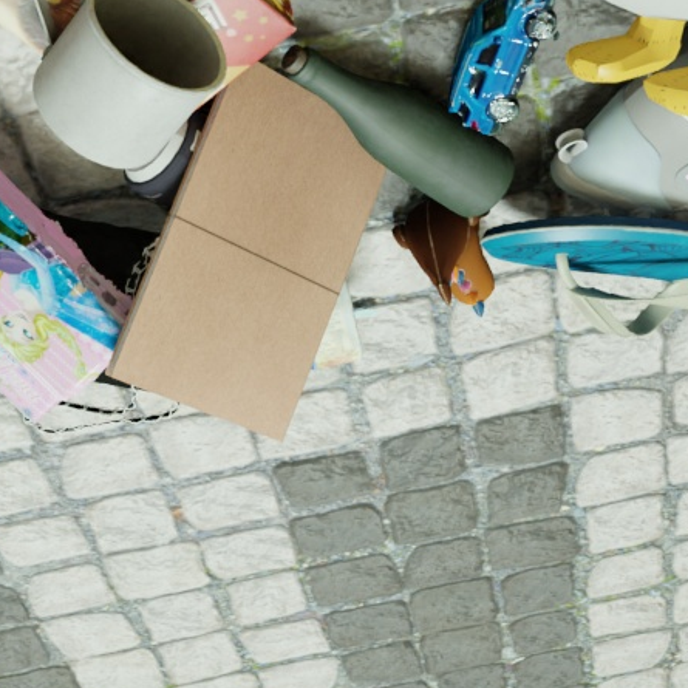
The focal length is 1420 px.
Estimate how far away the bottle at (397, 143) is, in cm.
89.2
